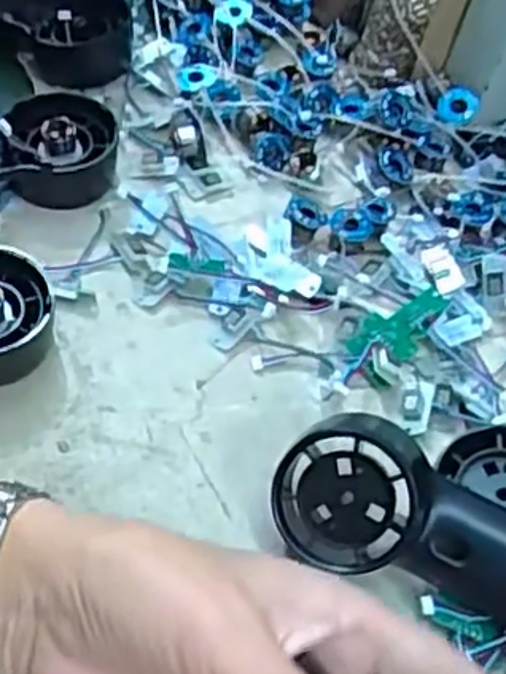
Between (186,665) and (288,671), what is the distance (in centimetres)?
2.5

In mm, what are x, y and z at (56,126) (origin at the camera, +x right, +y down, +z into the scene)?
(-103, -109, 466)

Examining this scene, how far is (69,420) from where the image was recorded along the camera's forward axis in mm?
396

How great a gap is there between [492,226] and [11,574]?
33.5cm

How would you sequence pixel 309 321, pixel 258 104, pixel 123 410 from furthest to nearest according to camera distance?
pixel 258 104
pixel 309 321
pixel 123 410

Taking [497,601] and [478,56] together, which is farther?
[478,56]

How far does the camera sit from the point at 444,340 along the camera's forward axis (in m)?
0.452

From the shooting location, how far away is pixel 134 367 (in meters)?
0.420

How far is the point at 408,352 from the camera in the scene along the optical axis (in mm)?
448

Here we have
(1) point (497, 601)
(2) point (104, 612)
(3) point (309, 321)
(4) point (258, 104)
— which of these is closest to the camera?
(2) point (104, 612)

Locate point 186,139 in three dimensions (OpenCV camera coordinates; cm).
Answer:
(-3.7, -10.8, 49.5)

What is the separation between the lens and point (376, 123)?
524 mm

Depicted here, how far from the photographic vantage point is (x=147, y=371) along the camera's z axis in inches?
16.51

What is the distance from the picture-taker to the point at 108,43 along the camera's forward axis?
529 mm

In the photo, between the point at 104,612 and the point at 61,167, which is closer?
the point at 104,612

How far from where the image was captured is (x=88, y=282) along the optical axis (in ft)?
1.461

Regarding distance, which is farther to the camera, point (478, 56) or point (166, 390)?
point (478, 56)

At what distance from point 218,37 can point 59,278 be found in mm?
213

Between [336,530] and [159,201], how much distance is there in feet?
0.706

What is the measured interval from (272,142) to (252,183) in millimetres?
28

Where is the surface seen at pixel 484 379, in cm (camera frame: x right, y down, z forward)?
(10.9, 2.1, 43.9)

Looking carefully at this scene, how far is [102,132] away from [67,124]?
20 millimetres

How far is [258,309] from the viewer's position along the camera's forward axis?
0.444 meters
